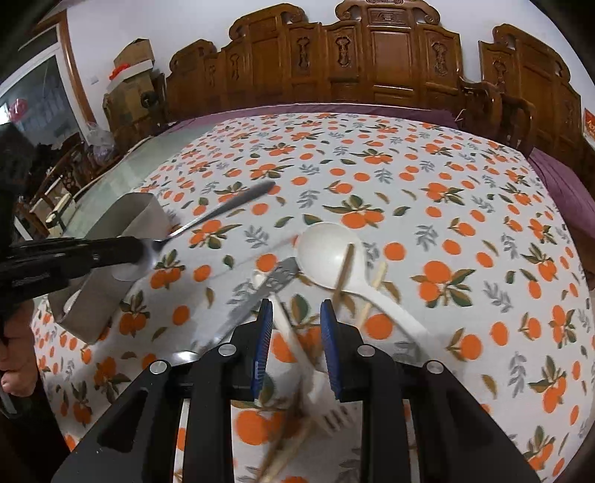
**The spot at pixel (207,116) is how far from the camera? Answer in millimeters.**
about 1312 millimeters

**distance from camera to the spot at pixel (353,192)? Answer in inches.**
about 10.3 inches

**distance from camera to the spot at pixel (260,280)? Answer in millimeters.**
about 199 millimeters

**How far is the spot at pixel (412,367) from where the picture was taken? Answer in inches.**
about 2.7 inches

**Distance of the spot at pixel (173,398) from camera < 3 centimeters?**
no

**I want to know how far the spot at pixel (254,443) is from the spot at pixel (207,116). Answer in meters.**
about 1.709 meters

